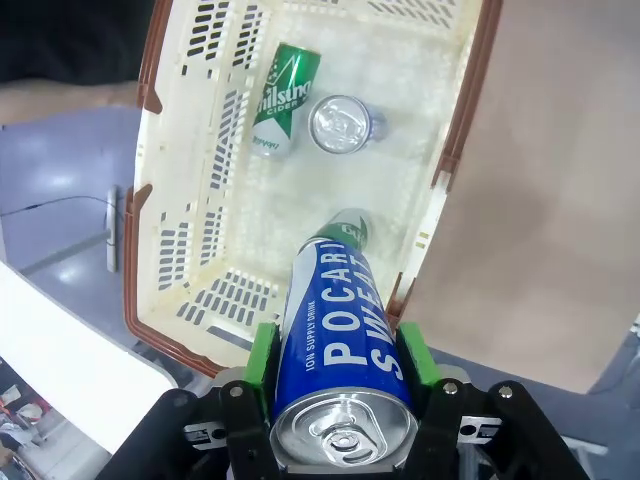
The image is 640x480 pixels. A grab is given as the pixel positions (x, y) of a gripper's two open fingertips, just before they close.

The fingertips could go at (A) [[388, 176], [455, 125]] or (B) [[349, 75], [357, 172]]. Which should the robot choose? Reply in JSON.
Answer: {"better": "B", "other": "misses"}

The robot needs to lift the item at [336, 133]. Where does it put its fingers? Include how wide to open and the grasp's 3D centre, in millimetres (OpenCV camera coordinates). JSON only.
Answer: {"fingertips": [[346, 162], [347, 85]], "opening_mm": 71, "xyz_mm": [26, -110, 316]}

